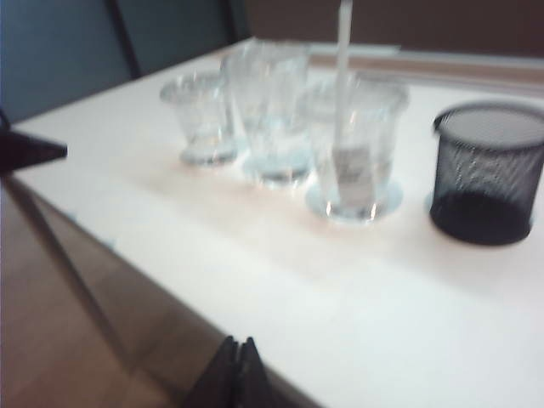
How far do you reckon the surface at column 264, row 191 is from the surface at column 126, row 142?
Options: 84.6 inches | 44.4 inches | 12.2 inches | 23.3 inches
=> 12.2 inches
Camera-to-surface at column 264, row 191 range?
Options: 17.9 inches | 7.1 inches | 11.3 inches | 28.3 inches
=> 17.9 inches
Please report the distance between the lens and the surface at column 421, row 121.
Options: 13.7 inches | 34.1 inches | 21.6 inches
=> 21.6 inches
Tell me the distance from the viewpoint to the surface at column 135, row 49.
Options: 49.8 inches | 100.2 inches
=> 100.2 inches
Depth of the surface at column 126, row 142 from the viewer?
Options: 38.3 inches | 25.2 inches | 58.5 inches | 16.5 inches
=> 25.2 inches
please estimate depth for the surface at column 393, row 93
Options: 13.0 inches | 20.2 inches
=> 13.0 inches
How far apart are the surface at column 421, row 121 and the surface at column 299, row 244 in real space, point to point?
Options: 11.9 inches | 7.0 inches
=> 11.9 inches
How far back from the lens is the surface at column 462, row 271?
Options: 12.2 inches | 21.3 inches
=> 12.2 inches
